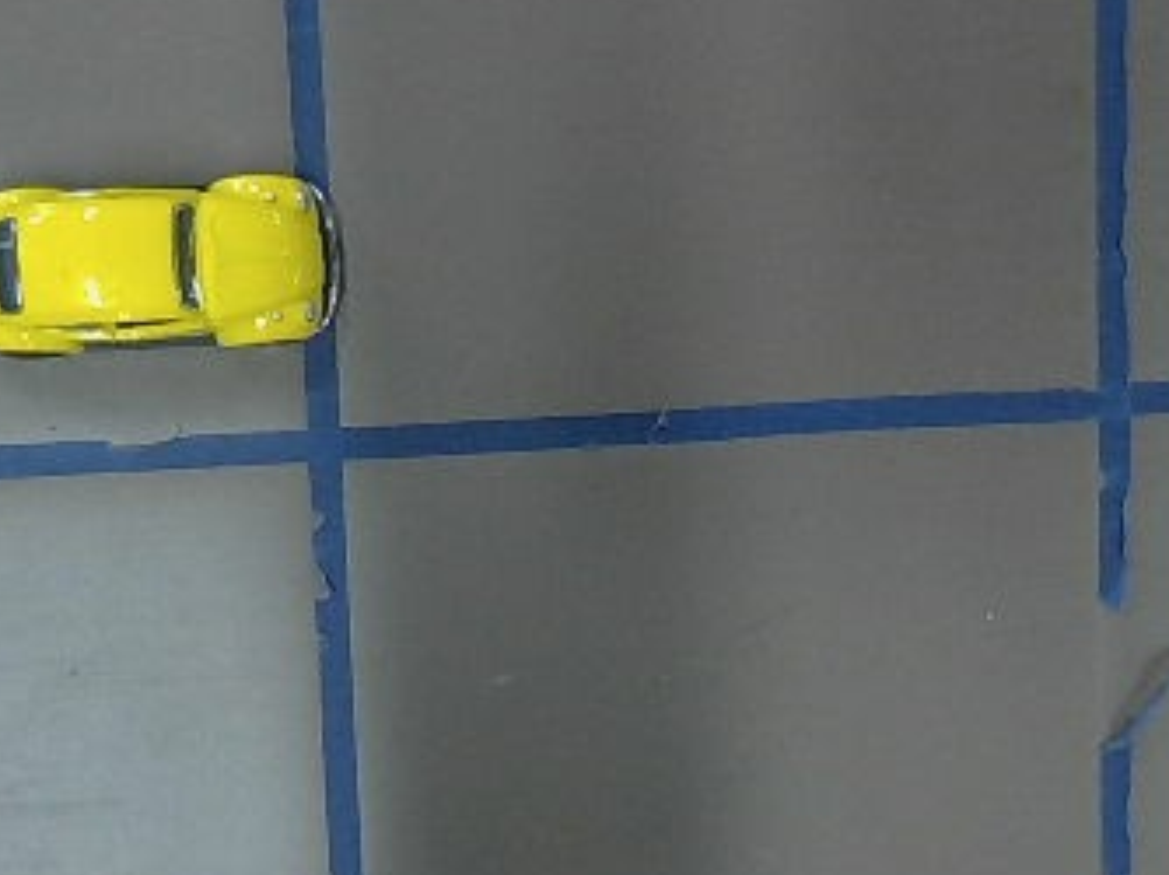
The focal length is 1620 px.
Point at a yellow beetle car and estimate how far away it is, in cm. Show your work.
Position in the image: (232, 264)
Opposite edges: (137, 191), (144, 342)
Span in the image = sqrt((144 - 137)**2 + (342 - 191)**2) = 151 px
True span ~ 4.1 cm
Distance = focal length * true span / span in the image = 1620 * 4.1 / 151 = 44.0 cm
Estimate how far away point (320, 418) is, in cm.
48.4
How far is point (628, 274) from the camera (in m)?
0.483
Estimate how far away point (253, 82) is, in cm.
47.4
